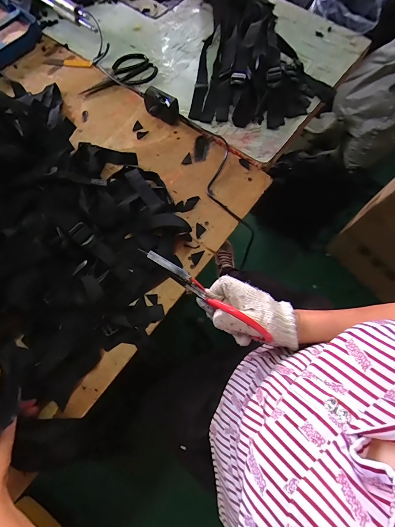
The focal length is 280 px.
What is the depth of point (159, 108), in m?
0.545
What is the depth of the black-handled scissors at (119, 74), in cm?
60.0
